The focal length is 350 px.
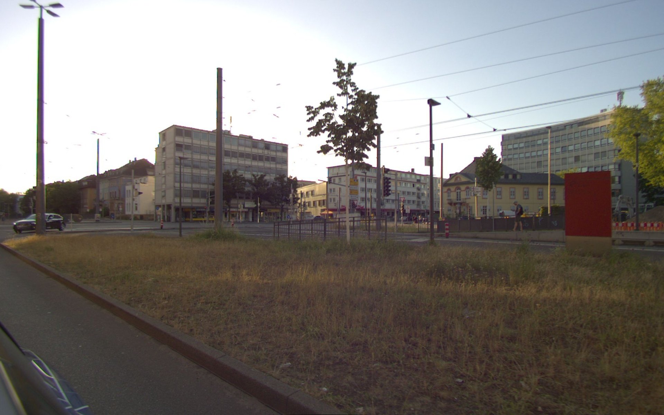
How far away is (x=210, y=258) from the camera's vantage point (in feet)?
35.7

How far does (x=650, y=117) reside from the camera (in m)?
52.6

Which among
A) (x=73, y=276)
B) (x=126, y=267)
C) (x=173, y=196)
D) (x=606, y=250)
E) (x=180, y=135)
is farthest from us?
(x=180, y=135)

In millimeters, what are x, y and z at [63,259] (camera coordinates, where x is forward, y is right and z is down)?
(9788, -7461, 1468)

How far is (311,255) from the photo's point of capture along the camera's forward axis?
994cm

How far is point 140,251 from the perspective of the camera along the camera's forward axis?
12206 mm

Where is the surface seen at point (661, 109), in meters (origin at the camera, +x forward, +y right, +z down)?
(47.51, 46.10, -12.96)

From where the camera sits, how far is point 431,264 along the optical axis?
8018mm

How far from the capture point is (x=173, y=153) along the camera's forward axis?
2789 inches

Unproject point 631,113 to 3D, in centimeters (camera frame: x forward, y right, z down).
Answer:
(5413, 4774, -1407)

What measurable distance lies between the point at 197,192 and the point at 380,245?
70077 millimetres

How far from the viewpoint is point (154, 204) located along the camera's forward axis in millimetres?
78897

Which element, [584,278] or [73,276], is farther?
[73,276]

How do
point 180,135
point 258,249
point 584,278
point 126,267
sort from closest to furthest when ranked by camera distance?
point 584,278 → point 126,267 → point 258,249 → point 180,135

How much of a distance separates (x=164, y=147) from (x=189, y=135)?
638 cm

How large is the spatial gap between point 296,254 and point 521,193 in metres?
83.4

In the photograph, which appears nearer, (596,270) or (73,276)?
(596,270)

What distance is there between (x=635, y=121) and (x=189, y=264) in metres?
67.2

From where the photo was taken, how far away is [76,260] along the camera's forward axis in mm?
9606

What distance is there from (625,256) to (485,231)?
46.6 ft

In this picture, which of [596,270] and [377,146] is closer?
[596,270]

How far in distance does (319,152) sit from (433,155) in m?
3.66

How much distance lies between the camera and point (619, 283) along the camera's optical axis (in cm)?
560
